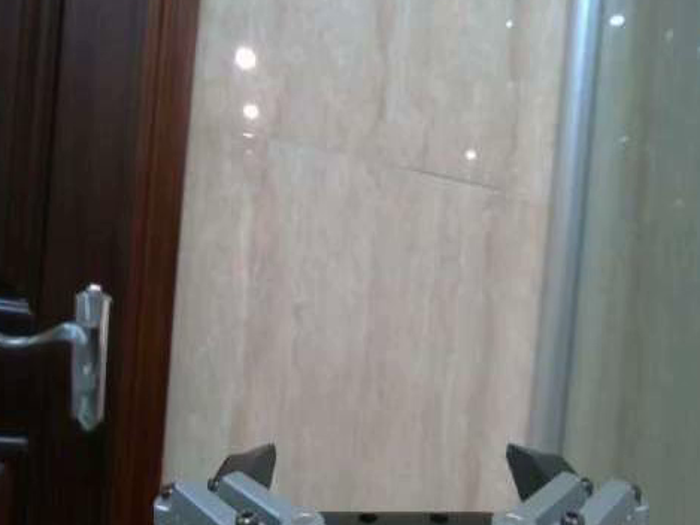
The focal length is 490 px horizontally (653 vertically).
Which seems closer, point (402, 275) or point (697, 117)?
point (402, 275)

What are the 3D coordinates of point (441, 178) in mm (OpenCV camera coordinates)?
(129, -89, 684)

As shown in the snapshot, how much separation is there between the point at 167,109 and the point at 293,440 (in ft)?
1.141

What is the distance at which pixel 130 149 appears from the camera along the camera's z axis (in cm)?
60.3

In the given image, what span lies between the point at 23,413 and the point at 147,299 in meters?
0.255

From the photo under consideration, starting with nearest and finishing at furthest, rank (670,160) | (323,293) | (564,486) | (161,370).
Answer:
1. (564,486)
2. (161,370)
3. (323,293)
4. (670,160)

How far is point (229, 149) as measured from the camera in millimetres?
628

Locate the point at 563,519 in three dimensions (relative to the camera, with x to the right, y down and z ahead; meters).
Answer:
(0.060, 0.054, 0.132)

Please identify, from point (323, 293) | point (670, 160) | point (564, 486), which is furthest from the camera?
point (670, 160)

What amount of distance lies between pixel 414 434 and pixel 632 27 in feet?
1.810

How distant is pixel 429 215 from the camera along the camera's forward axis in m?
0.680

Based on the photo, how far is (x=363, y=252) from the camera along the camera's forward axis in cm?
66.1

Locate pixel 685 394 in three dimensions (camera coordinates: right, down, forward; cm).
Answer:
(54.7, 16.1, 75.8)

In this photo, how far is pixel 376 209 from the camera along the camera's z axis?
665 mm

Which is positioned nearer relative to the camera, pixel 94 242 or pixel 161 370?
pixel 161 370

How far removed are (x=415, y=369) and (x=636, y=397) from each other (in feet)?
1.196

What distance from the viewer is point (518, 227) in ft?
2.327

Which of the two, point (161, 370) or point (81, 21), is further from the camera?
point (81, 21)

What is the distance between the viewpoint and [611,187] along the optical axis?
2.305ft

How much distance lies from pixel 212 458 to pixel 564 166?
58.3 centimetres

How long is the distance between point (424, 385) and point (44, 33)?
63.0cm

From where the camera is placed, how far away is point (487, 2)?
69.8 cm

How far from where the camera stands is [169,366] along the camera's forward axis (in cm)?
59.8
